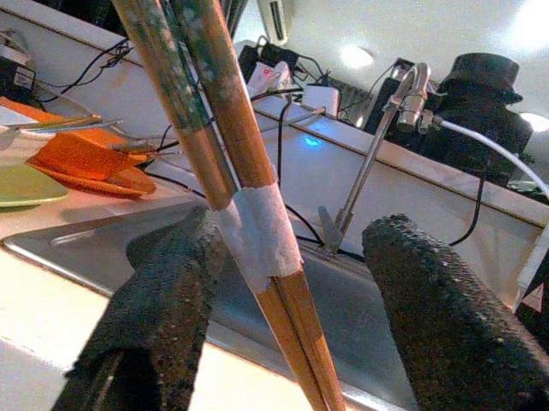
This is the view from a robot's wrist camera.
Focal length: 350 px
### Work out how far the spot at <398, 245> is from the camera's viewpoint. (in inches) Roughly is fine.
3in

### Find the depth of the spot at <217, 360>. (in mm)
200mm

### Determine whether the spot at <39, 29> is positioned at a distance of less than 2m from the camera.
Yes

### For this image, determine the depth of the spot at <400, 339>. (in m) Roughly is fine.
0.08m

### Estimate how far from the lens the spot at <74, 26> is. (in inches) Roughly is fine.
28in

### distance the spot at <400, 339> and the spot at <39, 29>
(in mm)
918mm

